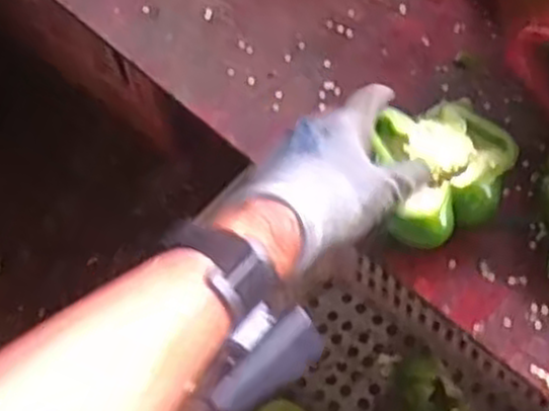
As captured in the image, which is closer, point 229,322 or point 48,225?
point 229,322

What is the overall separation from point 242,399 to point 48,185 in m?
0.767

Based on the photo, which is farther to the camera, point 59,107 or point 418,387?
point 59,107

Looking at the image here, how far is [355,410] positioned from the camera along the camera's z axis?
0.837 metres

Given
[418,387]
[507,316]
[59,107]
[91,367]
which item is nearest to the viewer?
[91,367]

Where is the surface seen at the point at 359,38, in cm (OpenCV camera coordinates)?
(6.8, -13.5, 64.6)

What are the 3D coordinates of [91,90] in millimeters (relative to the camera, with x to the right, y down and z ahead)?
(-224, -142, 1025)

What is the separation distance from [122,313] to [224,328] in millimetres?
51

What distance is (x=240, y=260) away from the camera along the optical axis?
0.378 m

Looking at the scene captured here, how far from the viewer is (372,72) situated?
24.60 inches

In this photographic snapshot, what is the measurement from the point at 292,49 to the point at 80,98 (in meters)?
0.497

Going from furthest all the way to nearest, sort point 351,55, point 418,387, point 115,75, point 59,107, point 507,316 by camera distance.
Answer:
point 59,107 → point 115,75 → point 418,387 → point 351,55 → point 507,316

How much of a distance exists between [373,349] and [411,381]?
88 mm

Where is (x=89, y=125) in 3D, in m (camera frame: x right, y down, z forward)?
(-0.237, -0.105, 1.074)

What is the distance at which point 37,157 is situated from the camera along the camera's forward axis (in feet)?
3.574

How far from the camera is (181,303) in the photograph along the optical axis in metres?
0.358

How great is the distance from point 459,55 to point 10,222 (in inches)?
27.93

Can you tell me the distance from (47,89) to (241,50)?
50.1 cm

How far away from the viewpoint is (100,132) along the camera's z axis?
107.8 centimetres

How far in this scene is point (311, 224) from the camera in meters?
0.411

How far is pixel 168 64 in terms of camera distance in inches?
24.86

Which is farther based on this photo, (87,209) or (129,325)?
(87,209)

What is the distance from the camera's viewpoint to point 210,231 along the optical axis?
38.1 cm
